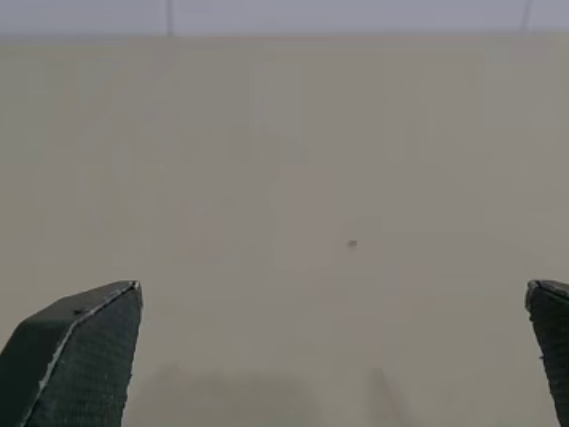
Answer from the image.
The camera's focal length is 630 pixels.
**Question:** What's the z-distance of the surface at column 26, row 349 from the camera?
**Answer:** Around 7.0cm.

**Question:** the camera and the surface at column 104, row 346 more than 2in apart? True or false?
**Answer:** True.

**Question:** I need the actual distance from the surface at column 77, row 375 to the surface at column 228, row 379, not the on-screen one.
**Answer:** Around 13.0cm.

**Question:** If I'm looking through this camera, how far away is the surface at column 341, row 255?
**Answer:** Around 26.5cm.

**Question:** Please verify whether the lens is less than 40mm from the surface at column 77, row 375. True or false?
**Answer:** False.

